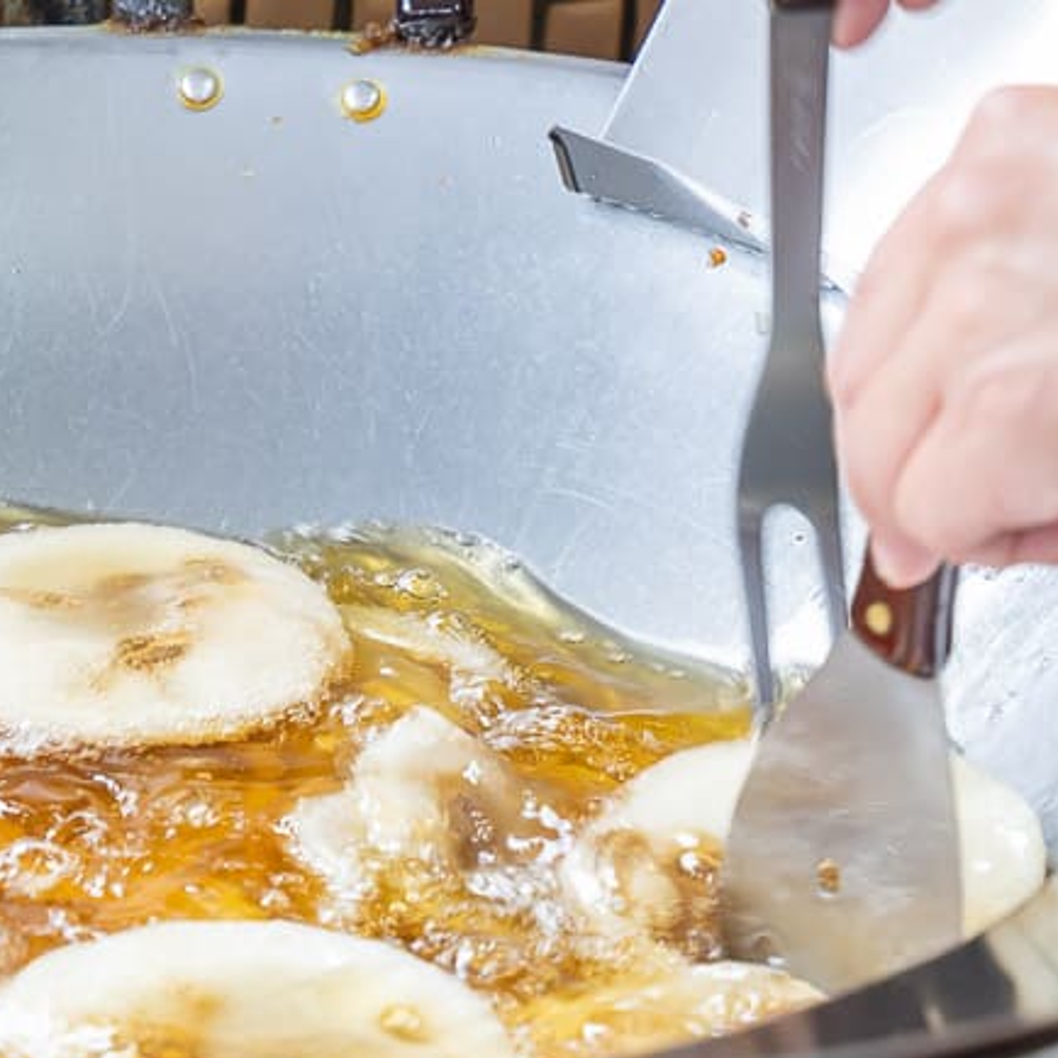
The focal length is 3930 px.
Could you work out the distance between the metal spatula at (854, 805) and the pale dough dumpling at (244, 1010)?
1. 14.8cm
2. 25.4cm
1
